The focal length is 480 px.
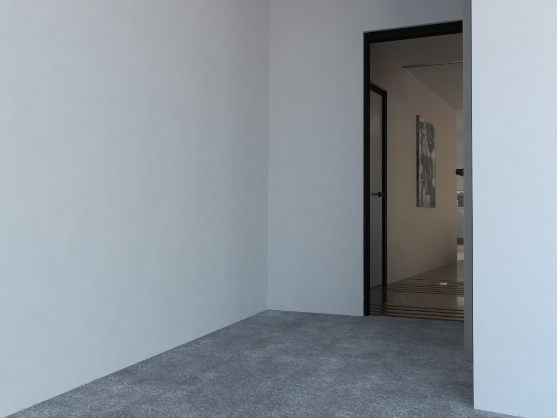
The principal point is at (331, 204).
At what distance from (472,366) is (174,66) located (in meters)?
2.22

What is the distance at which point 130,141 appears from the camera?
2.33 m

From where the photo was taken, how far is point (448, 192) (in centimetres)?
749

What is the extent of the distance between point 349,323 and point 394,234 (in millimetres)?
2206

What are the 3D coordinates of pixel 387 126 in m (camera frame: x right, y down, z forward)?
(0.61, -0.84, 5.18)

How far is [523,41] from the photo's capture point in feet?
5.78

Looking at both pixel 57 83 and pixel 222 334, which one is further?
pixel 222 334

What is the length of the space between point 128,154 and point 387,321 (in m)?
2.00

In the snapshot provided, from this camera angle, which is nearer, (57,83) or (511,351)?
(511,351)

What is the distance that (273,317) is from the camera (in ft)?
11.3

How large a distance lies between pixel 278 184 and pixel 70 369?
80.6 inches

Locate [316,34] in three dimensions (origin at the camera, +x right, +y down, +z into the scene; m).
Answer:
(-0.11, -1.30, 3.66)

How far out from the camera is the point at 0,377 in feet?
5.59

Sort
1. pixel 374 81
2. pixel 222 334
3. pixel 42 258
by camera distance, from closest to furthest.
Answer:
pixel 42 258, pixel 222 334, pixel 374 81

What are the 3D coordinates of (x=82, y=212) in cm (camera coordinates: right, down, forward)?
(-107, 4, 205)

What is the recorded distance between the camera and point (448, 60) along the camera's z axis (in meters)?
5.44

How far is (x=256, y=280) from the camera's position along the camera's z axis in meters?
3.56

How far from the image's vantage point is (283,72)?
12.3 feet

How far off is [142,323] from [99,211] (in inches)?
24.6

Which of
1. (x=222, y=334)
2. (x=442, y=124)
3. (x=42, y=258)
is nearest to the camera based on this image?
(x=42, y=258)

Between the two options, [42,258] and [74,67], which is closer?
[42,258]

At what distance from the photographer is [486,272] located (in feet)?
5.91

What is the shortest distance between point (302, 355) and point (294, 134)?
1790 mm
